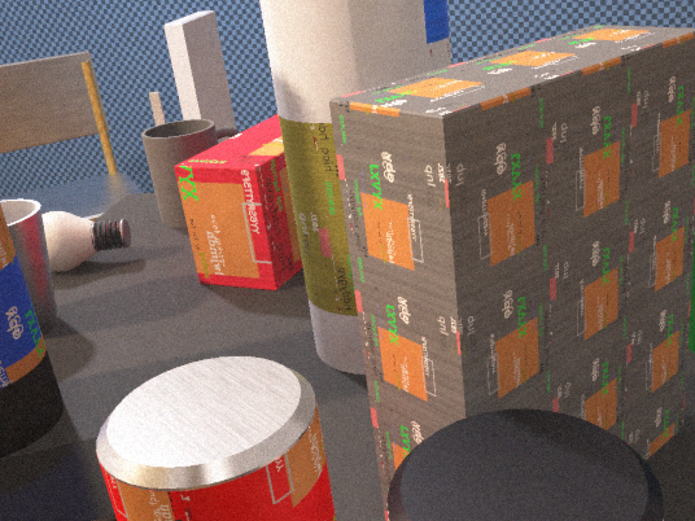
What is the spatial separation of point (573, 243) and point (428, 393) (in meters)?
0.077

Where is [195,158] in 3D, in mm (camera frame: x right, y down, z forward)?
(-114, -77, 612)

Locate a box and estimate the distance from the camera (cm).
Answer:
(527,235), 27.1 cm

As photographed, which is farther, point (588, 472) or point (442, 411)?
point (442, 411)

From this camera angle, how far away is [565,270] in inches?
11.49

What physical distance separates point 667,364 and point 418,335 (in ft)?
0.507

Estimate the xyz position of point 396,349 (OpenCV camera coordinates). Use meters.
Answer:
(0.018, 0.033, 0.292)

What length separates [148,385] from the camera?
26.2 cm

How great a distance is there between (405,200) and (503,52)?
9.7 centimetres

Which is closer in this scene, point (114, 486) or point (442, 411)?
point (114, 486)

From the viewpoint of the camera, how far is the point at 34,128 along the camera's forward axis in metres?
2.518

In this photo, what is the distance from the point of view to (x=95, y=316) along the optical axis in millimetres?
607

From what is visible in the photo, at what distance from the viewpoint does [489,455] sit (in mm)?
224

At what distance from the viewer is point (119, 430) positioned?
0.240 m

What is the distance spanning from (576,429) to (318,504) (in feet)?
0.267

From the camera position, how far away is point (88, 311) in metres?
0.617

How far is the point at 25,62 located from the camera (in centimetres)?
245.2

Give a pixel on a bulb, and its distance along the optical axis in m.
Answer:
(81, 239), 0.677 m
